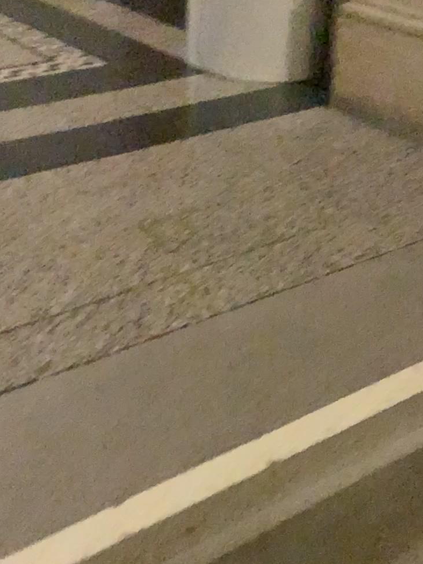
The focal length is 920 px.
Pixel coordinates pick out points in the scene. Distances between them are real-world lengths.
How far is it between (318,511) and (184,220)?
2.29 ft

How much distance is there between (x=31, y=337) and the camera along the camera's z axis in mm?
1436

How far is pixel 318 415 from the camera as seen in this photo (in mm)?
1255

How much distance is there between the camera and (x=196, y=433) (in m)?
1.23

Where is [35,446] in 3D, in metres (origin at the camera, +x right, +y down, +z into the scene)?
(-0.23, 0.21, 1.20)

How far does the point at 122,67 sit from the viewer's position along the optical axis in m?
2.73

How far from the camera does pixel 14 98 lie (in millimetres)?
2458

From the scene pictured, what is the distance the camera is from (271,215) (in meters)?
1.84

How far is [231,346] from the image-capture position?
56.2 inches

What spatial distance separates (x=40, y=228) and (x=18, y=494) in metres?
0.74

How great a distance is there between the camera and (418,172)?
6.75ft

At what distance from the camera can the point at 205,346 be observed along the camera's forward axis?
143 centimetres

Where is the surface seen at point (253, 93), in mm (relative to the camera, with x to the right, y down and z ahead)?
(117, -520, 2563)

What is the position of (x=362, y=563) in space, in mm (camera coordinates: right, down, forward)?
(206, 384, 1244)
